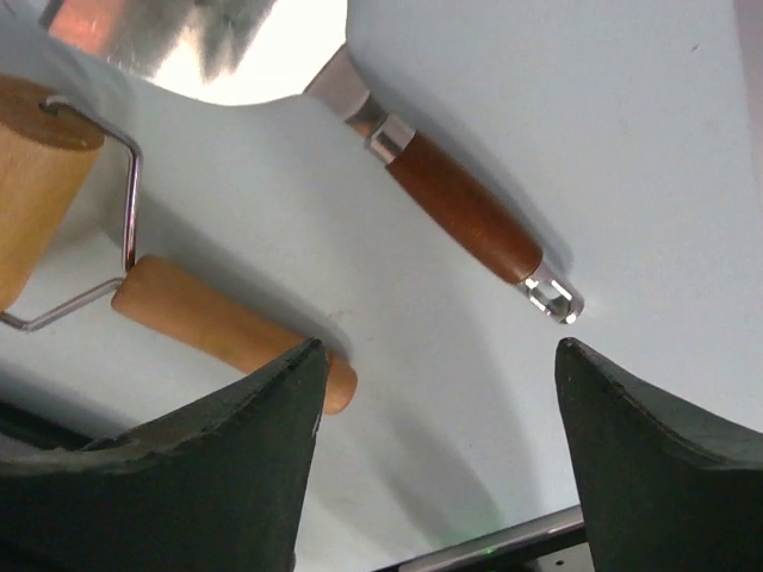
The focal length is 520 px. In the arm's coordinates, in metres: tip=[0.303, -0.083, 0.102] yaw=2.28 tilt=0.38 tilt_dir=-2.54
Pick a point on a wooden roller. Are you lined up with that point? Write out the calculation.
Wooden roller: pixel (20, 151)
Spot straight below the gripper: (431, 221)
Gap right in the picture ≈ -0.138 m
Gap up in the picture ≈ 0.048 m
Picture right, in the arm's axes = (cos(yaw), sin(yaw)) = (cos(2.28), sin(2.28)) = (-0.651, 0.759)
Picture up, in the arm's axes = (-sin(yaw), cos(yaw)) = (-0.759, -0.651)
Move = gap right × picture right + gap up × picture up = -0.138 × (-0.651, 0.759) + 0.048 × (-0.759, -0.651) = (0.053, -0.136) m
Target = tip + move = (0.303, -0.083) + (0.053, -0.136) = (0.356, -0.219) m
Length of the move = √(0.053² + (-0.136)²) = 0.146 m
Lined up (within 0.02 m)? 0.146 ≥ 0.02, so no
